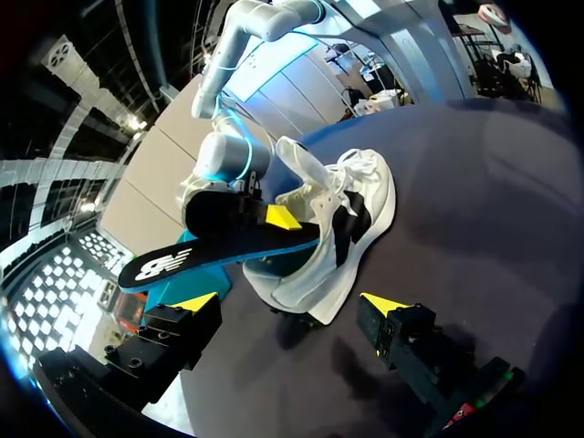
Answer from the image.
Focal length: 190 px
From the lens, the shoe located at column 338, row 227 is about twenty-one centimetres away.
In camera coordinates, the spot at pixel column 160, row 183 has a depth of one hundred ninety-four centimetres.
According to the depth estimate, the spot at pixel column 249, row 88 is one hundred sixty-three centimetres from the camera.
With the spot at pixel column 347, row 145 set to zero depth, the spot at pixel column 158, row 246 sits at one hundred sixty-nine centimetres.
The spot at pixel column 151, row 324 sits six centimetres from the camera.
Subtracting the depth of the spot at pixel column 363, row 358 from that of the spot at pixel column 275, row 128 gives two hundred one centimetres.
